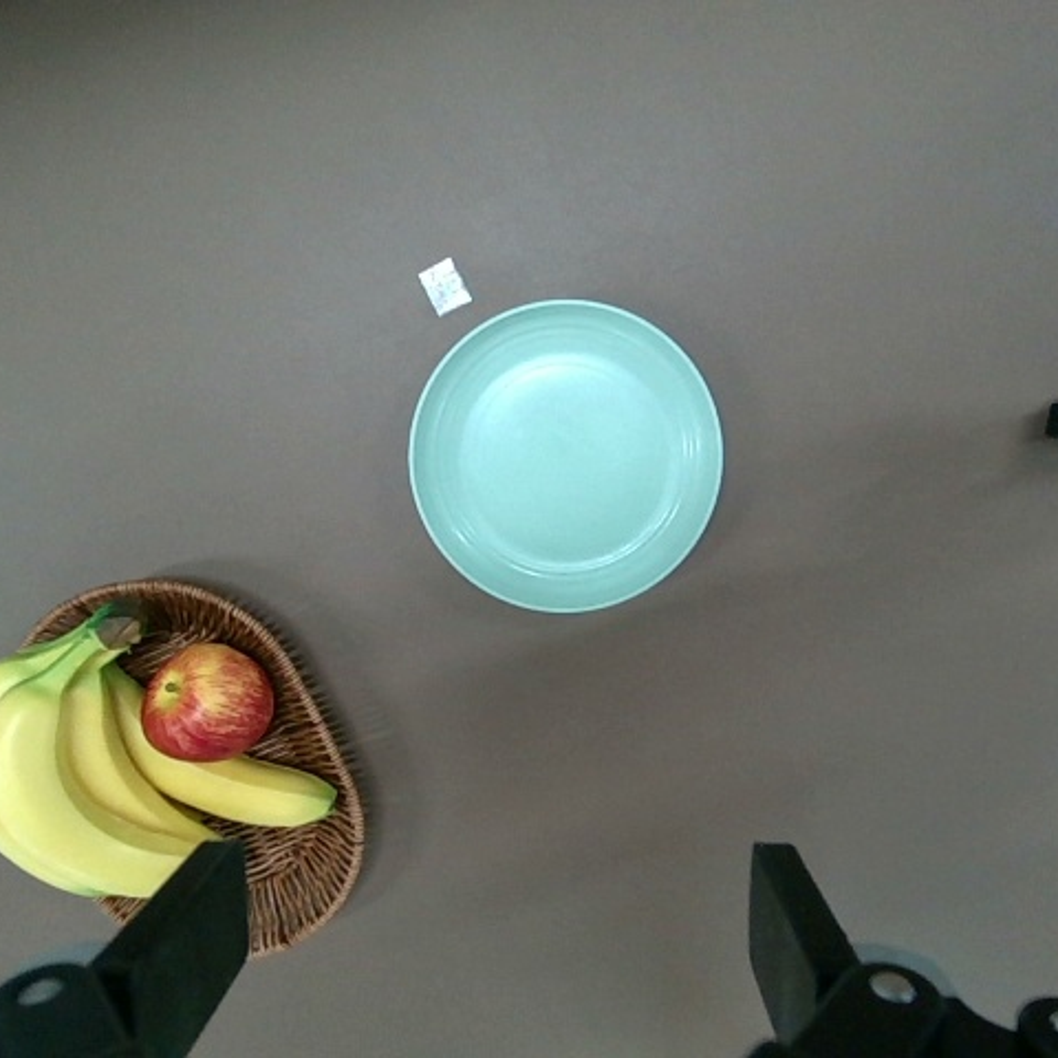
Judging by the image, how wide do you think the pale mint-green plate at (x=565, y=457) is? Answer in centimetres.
20
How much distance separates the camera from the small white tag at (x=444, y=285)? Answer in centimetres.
54
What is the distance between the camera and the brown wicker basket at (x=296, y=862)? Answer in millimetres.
605
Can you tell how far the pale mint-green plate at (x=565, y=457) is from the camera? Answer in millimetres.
557
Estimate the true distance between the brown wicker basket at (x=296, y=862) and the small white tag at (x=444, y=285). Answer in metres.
0.41
